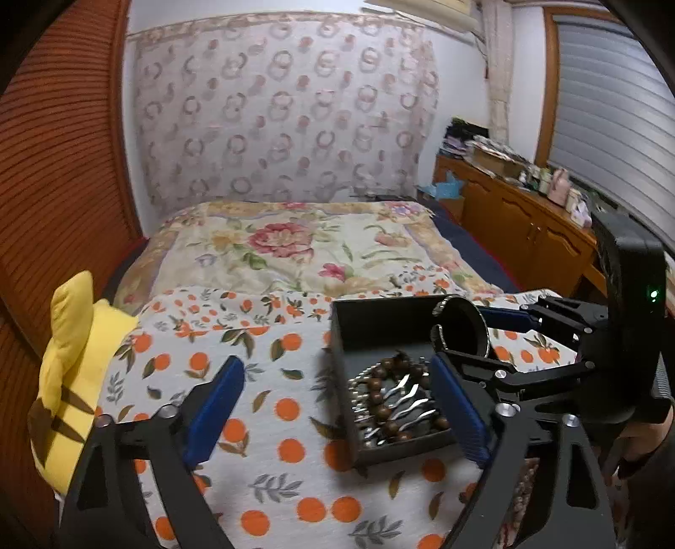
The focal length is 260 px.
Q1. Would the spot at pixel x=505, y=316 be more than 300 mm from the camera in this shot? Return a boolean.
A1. False

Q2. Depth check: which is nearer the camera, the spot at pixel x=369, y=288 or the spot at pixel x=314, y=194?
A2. The spot at pixel x=369, y=288.

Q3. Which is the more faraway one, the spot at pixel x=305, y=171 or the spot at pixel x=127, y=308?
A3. The spot at pixel x=305, y=171.

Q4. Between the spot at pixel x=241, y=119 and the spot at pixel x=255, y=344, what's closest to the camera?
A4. The spot at pixel x=255, y=344.

